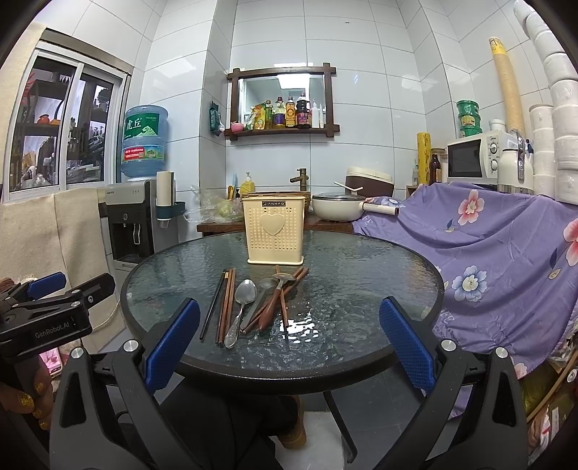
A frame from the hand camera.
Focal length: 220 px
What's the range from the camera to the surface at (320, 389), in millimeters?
Somewhere near 190 millimeters.

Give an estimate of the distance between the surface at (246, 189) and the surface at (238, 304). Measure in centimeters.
The distance is about 117.7 centimeters.

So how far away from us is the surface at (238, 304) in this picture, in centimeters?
About 33.7 centimeters from the camera.

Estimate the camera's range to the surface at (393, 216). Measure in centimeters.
94.8 centimeters, roughly.

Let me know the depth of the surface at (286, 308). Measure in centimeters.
33.3 centimeters or so.

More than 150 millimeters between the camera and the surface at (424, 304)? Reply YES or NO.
YES

